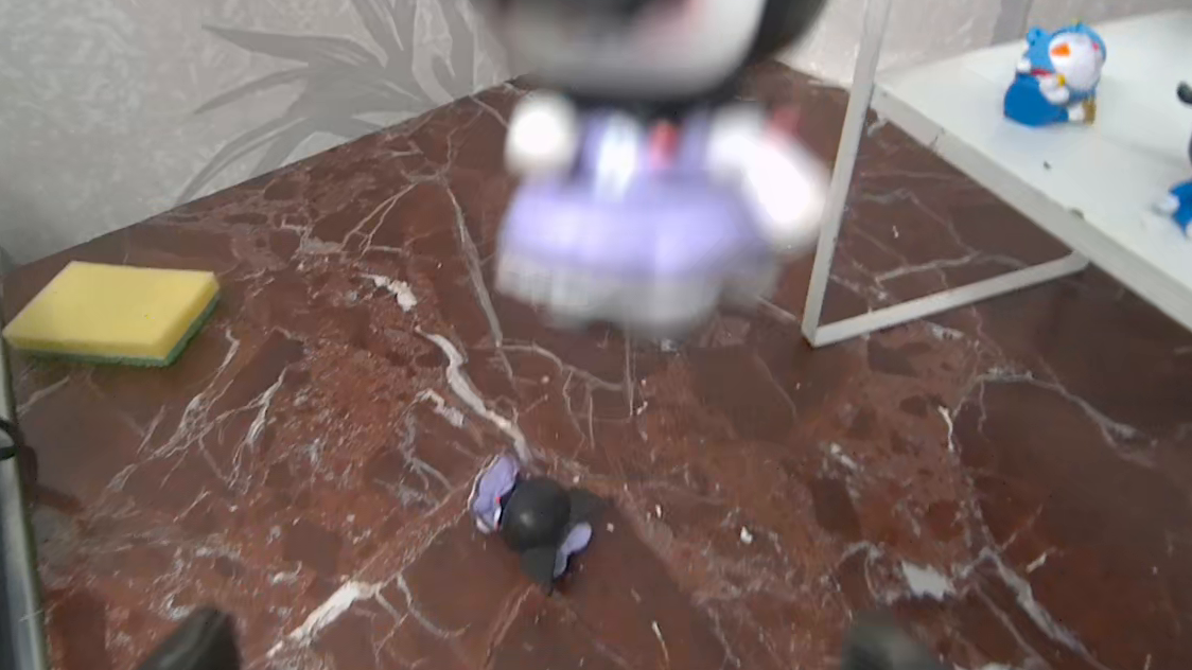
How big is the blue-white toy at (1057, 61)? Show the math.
Real size ≈ 4.0 cm
Edge pixels: (1046, 125), (1064, 27)
Size in pixels = √((1064 - 1046)² + (125 - 27)²) = 100 px
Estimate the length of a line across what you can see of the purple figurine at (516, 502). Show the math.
Real size ≈ 5.7 cm
Edge pixels: (481, 476), (580, 550)
Size in pixels = √((580 - 481)² + (550 - 476)²) = 124 px
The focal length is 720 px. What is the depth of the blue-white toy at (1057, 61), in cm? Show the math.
Depth = focal length · real size / size in pixels = 720 · 4.0 / 100 = 28.8 cm
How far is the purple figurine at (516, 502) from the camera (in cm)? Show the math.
Depth = focal length · real size / size in pixels = 720 · 5.7 / 124 = 33.1 cm
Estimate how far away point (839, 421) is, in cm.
39.4
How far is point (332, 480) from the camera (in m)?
0.388
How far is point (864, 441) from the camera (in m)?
0.382
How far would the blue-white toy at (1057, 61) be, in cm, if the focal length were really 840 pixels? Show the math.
Depth = focal length · real size / size in pixels = 840 · 4.0 / 100 = 33.6 cm
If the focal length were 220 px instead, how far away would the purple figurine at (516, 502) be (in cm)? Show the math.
Depth = focal length · real size / size in pixels = 220 · 5.7 / 124 = 10.1 cm
